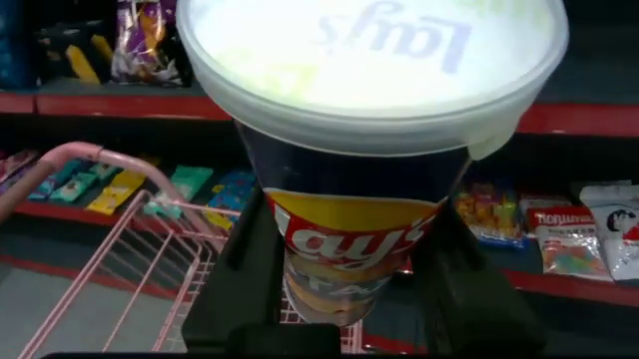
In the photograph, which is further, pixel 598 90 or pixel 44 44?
pixel 44 44

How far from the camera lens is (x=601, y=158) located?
2.632 feet

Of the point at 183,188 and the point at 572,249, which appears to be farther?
the point at 183,188

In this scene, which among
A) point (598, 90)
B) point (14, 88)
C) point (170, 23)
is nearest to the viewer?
point (598, 90)

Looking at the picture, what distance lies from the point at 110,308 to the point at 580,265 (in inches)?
66.63

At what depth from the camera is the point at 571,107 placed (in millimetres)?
438

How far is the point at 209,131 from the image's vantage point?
1044 mm

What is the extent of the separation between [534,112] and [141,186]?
108.7 cm

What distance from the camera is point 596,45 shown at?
0.56 m

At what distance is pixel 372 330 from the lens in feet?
3.47

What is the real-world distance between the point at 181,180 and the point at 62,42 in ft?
1.51

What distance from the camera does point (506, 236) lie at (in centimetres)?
74.2

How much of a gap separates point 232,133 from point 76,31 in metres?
0.45

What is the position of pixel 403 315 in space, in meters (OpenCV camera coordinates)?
(0.274, 0.423, 1.075)

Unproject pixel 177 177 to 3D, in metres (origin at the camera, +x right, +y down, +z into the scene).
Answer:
(-0.469, -0.037, 1.046)

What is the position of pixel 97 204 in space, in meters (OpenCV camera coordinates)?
(-0.721, 0.053, 1.029)

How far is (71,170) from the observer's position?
1.15 m

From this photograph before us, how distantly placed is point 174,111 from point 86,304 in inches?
51.58

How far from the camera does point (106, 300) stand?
4.729 ft

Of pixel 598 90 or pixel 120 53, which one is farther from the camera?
pixel 120 53

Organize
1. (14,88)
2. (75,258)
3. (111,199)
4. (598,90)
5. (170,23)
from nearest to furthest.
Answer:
(598,90), (170,23), (14,88), (111,199), (75,258)

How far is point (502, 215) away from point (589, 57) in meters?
0.38

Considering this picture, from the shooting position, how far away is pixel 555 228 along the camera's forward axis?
736 millimetres
